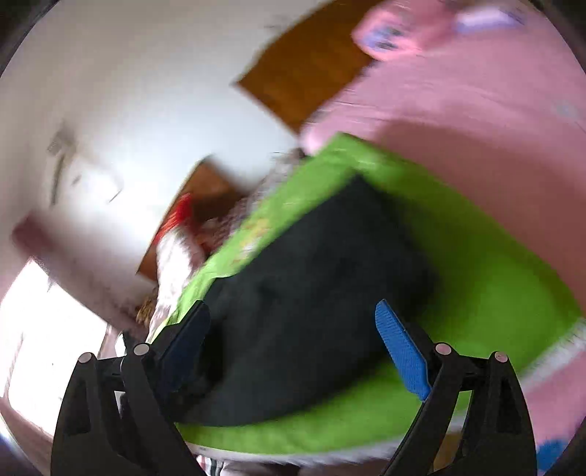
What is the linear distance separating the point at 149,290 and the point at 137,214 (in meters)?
1.042

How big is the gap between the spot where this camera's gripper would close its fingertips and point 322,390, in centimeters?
10.0

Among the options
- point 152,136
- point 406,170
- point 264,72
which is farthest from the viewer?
point 152,136

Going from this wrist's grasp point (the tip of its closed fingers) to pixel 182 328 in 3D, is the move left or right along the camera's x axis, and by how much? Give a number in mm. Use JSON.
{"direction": "left", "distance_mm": 50}

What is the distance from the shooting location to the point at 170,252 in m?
1.564

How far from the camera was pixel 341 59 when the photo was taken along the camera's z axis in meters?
1.105

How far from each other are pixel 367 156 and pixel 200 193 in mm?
1686

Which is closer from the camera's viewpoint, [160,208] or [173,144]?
[173,144]

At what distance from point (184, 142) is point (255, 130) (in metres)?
0.578

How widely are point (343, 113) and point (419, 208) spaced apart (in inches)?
33.87

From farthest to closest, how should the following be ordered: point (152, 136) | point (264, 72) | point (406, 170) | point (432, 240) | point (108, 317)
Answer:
point (108, 317) > point (152, 136) > point (264, 72) > point (406, 170) > point (432, 240)

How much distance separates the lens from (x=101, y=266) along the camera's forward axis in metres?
2.025

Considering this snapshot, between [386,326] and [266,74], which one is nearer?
[386,326]

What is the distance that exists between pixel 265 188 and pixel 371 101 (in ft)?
3.118

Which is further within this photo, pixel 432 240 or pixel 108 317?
pixel 108 317

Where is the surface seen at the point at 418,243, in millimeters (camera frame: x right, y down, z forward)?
(113, 0, 183)

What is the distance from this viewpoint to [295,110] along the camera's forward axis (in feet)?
4.343

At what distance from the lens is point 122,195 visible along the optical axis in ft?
5.442

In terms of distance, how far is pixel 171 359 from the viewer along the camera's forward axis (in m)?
0.072

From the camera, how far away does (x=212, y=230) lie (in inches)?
68.93

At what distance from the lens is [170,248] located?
1.557m

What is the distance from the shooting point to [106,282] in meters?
2.135

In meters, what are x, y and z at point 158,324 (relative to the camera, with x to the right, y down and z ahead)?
(-1.044, 0.627, 1.449)

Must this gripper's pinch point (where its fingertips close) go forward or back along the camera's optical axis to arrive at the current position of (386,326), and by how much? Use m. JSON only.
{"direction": "back", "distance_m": 0.026}

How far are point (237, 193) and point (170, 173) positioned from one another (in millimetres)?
627

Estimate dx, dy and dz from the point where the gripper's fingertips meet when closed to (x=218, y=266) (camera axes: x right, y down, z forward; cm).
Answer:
(-20.8, 2.7, 47.0)

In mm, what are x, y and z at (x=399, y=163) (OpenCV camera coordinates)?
(137, -104, 259)
